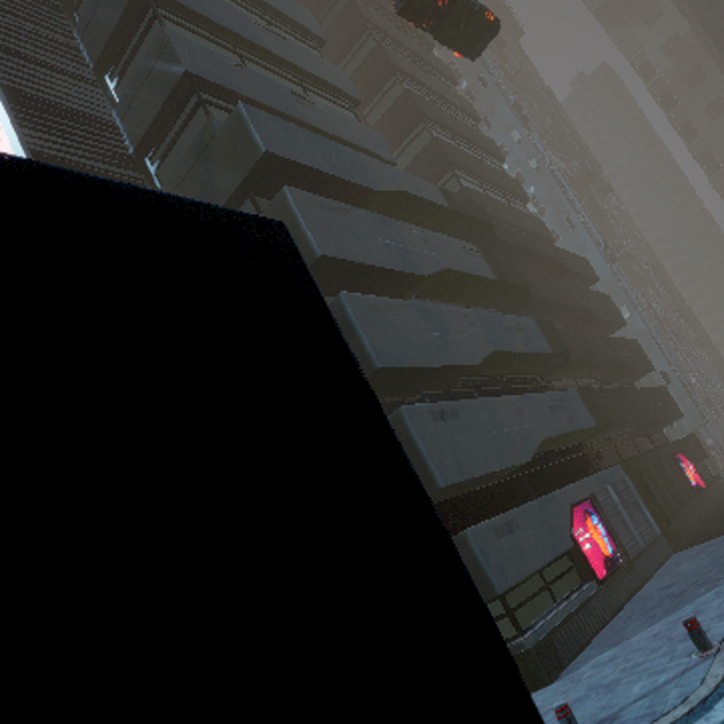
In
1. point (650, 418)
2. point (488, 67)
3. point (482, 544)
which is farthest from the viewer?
point (488, 67)

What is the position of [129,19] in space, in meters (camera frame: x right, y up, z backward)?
(-6.04, 9.05, -20.01)

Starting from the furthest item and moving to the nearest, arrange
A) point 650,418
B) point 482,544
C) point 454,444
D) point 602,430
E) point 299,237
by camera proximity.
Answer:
point 650,418, point 602,430, point 299,237, point 454,444, point 482,544

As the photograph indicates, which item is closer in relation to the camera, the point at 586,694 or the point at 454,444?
the point at 586,694

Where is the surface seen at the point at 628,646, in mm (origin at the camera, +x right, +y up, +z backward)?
(5152, -5483, -11157)

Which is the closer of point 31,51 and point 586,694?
point 586,694

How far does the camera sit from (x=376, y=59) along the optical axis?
34.6m

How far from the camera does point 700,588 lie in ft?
41.4

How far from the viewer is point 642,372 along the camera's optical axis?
106 ft

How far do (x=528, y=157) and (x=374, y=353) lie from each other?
46504mm

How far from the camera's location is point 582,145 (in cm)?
7688

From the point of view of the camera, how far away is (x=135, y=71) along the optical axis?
20.4 m

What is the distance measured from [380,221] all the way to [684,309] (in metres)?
65.9

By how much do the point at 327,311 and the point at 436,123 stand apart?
34680 mm

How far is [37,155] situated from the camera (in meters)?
17.2

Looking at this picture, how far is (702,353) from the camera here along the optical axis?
228 ft

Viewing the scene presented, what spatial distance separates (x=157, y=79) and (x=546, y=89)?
7137 centimetres

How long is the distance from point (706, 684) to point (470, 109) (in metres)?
38.1

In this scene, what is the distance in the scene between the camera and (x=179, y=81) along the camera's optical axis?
1840 cm

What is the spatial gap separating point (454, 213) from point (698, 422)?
108ft

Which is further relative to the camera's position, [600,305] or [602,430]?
[600,305]

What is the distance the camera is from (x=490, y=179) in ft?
114

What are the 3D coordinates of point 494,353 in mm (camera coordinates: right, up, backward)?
(4075, 168, -19128)
